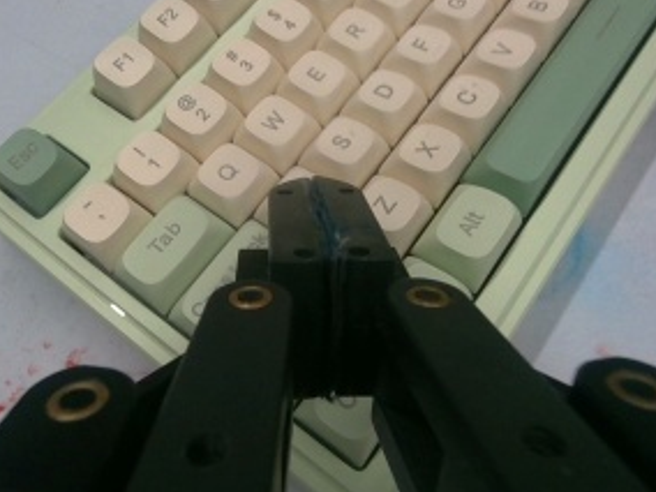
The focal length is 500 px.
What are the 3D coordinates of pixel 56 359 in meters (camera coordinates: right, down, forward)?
(-0.080, 0.033, 0.140)

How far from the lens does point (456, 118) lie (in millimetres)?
130

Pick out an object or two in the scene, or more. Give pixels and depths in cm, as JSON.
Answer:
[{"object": "Esc key", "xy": [35, 167], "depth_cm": 12.3}]

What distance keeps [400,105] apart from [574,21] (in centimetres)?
5.9

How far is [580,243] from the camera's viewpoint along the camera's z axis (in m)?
0.145

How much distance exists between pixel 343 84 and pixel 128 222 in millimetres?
68

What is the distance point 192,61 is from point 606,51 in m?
0.112

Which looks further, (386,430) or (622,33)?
(622,33)

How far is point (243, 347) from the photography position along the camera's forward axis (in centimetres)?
6.7

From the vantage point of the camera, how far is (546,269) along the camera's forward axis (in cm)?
12.2

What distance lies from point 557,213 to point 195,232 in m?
0.088

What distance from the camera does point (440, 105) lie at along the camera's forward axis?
132 mm

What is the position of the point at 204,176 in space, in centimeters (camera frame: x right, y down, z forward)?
(-3.1, -1.8, 12.5)

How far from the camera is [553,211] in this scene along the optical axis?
127 millimetres

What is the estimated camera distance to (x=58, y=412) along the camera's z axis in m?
0.057

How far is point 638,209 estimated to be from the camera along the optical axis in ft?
0.488

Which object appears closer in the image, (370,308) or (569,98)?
(370,308)
